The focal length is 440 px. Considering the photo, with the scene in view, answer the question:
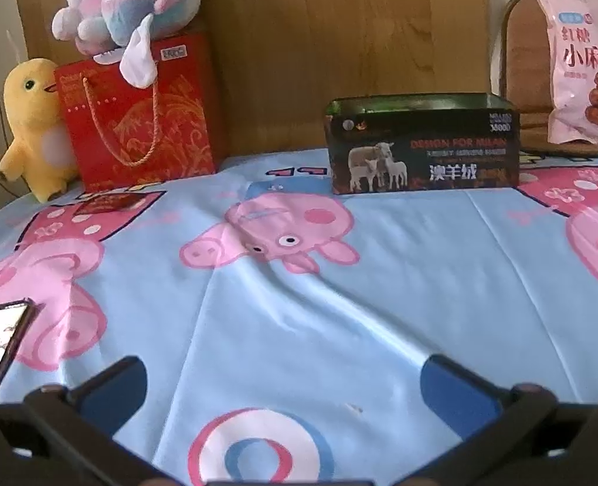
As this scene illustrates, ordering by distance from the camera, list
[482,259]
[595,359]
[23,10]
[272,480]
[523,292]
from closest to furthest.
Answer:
[272,480] < [595,359] < [523,292] < [482,259] < [23,10]

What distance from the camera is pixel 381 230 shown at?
35.8cm

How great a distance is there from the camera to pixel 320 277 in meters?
0.305

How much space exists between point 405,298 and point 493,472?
218 mm

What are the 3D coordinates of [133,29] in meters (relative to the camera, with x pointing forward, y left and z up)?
(0.445, 0.193, 0.254)

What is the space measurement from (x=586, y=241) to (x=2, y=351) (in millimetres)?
458

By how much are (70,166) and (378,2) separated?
492 millimetres

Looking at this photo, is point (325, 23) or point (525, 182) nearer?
point (525, 182)

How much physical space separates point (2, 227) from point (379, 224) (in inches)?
18.91

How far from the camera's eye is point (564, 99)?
0.492m

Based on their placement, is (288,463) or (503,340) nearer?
(288,463)

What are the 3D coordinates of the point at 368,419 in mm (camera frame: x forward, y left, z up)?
(202, -35, -87)

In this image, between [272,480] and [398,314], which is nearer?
[272,480]

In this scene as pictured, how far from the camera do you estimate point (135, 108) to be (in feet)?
1.680

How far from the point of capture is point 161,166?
1.814 ft

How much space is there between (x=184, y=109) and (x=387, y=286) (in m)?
0.364

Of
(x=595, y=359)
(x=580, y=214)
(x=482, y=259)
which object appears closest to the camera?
(x=595, y=359)

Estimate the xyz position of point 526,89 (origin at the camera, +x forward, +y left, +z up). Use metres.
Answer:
(0.557, -0.337, 0.228)

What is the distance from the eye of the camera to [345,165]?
420mm

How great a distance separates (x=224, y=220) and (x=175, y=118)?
20.0 cm

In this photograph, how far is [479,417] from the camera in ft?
0.319

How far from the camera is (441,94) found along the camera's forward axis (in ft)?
1.572

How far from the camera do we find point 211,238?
37.7cm
